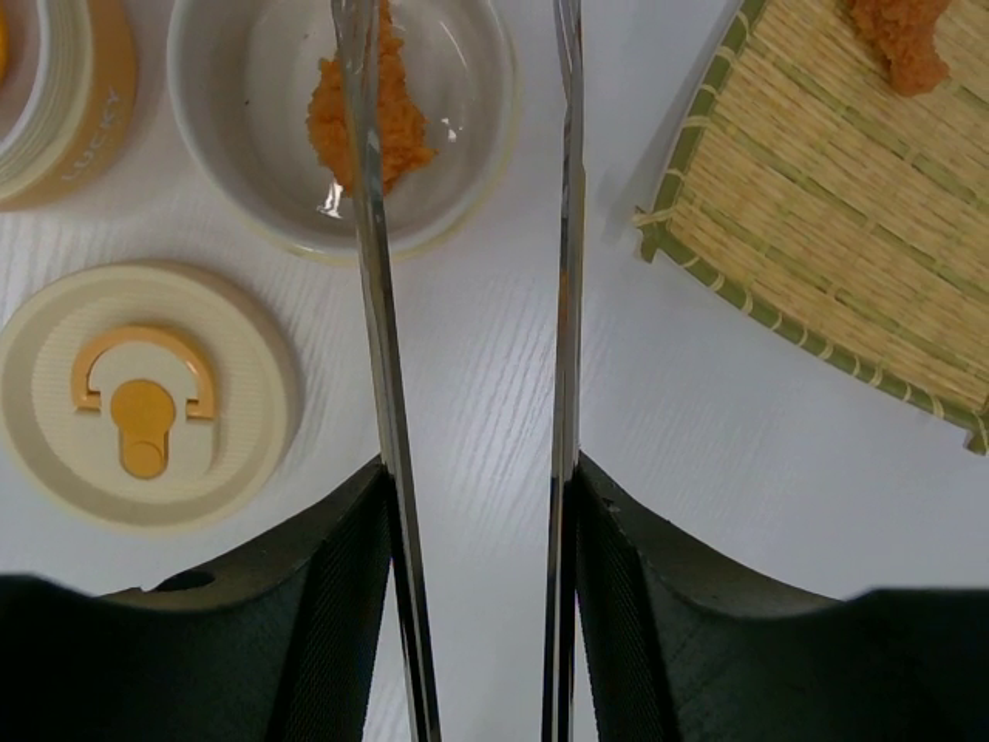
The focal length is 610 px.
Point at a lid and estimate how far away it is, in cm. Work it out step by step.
Position in the image: (149, 398)
Edge pixels: (149, 263), (149, 527)
Size in the image = 527 − 263 = 264 px
Actual size ≈ 11.3 cm
Depth = focal length × actual size / size in the image = 610 × 11.3 / 264 = 26.1 cm
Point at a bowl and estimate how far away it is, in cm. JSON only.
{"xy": [244, 57], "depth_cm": 22.0}
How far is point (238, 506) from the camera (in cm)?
26.2
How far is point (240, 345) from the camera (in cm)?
24.8
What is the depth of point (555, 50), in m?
0.248
